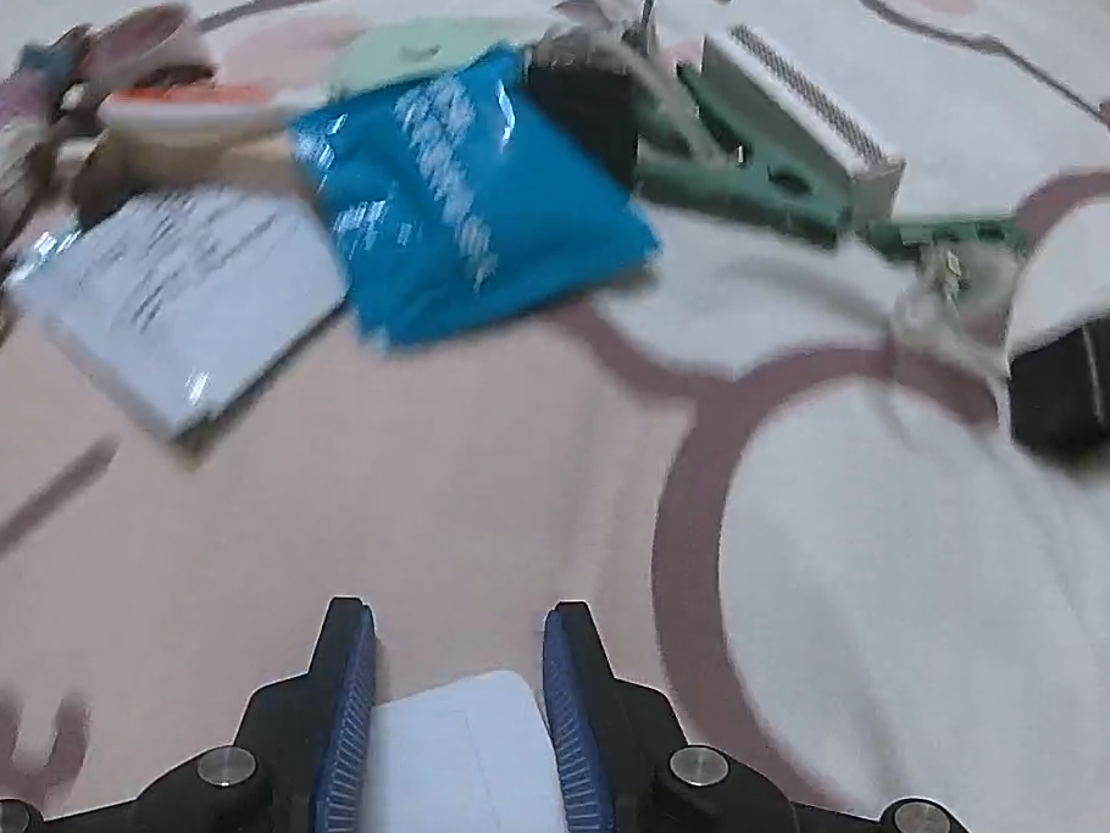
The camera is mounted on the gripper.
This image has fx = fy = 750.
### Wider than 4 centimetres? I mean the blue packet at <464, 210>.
Yes.

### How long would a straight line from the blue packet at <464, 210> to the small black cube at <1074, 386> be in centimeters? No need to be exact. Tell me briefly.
Somewhere around 13 centimetres.

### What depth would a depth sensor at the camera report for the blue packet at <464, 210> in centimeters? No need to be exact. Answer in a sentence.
It's 15 centimetres away.

